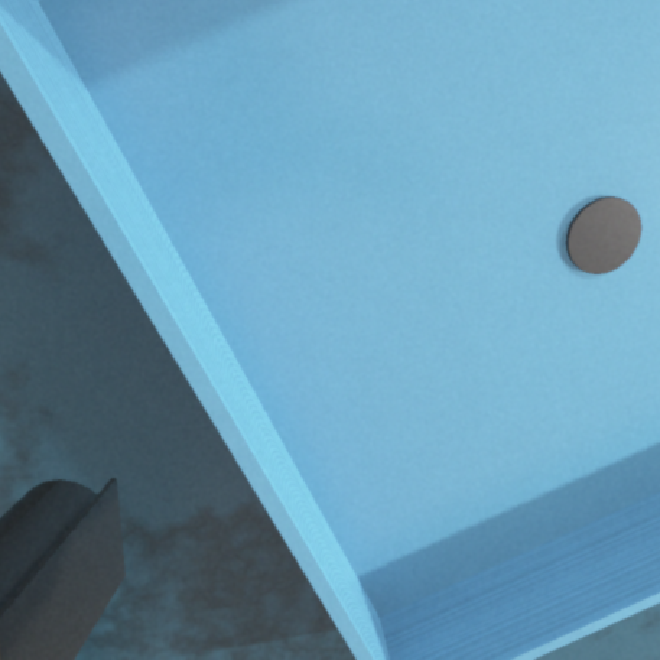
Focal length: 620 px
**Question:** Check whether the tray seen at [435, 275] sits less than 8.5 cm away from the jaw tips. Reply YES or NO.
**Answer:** NO

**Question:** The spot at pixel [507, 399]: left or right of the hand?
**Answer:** right

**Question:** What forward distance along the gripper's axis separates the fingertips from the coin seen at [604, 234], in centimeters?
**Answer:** 12.3 cm

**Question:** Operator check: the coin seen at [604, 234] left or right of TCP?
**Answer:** right

